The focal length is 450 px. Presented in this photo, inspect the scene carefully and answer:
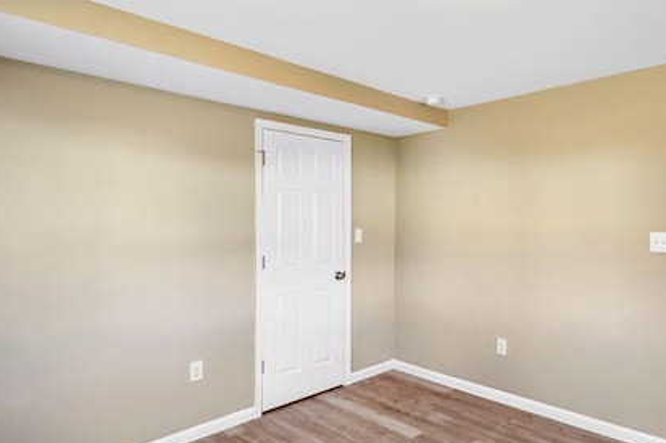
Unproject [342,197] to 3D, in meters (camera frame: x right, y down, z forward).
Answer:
(0.10, -0.21, 3.82)

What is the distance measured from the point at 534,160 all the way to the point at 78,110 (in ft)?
9.45

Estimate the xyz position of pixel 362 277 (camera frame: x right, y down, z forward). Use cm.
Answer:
(28, 50, 398)

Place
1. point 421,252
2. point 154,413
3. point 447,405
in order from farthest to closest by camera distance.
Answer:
point 421,252 → point 447,405 → point 154,413

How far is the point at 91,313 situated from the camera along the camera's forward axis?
260 centimetres

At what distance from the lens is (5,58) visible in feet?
7.74

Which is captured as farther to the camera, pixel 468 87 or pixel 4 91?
pixel 468 87

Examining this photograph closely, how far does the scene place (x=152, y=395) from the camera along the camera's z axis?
2.81 metres

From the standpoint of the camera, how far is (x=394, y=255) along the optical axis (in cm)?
421

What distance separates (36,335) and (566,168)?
3.28m

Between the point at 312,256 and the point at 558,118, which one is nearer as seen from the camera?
the point at 558,118

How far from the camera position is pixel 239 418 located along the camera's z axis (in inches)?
125

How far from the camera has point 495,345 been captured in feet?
11.1

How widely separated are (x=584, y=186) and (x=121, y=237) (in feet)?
9.51

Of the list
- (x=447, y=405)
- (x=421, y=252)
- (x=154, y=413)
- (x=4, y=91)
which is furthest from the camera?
(x=421, y=252)

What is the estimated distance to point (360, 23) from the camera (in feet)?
7.07

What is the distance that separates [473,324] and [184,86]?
270 centimetres

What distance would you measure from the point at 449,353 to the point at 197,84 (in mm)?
2799

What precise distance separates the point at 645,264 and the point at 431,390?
1.90m

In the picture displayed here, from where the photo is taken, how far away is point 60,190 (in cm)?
252

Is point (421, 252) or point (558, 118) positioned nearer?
point (558, 118)

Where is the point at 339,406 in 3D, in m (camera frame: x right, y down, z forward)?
(0.07, 1.39, 3.41)

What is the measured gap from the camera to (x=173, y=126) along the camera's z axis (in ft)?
9.47
